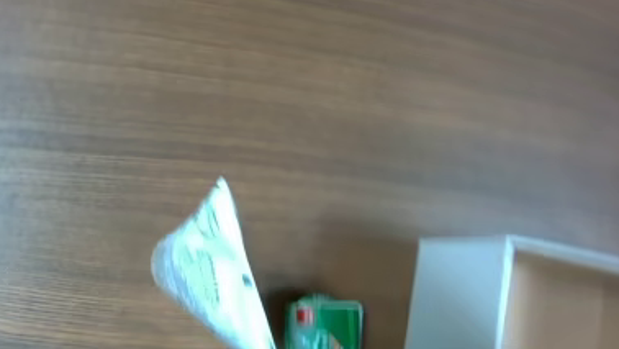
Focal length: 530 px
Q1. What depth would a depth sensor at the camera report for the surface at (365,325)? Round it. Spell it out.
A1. Forty-three centimetres

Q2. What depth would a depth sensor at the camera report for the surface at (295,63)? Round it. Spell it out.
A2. Forty-three centimetres

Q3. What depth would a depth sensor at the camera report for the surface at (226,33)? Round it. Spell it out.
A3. Forty-two centimetres

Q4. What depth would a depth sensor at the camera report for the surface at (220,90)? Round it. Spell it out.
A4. Forty-one centimetres

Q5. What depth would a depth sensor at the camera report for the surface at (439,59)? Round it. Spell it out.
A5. Forty-eight centimetres

